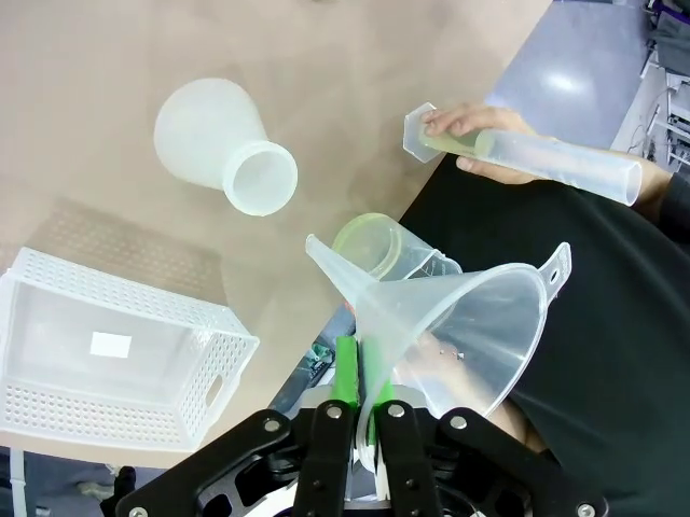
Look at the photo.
Along the viewing direction, how far away is the surface at (557, 195)?

Its depth is about 44.1 centimetres.

the surface at (382, 70) vs the surface at (375, 169), which is further away

The surface at (375, 169) is the more distant one.

Quick one: depth of the surface at (579, 25)?

Roughly 166.3 centimetres.

Estimate how far the surface at (375, 169) lies from the surface at (114, 235) in the physical scene.

Somewhere around 32.2 centimetres.

How far is the surface at (214, 120) from where the picture was taken?

The depth is 27.0 centimetres.

Looking at this photo, what's the depth of the surface at (114, 235)?

About 35.0 centimetres from the camera.

The surface at (121, 71) — depth?

Somewhere near 27.8 centimetres.

Using depth, how far is the surface at (214, 120) from the surface at (557, 195)?

40.6 centimetres

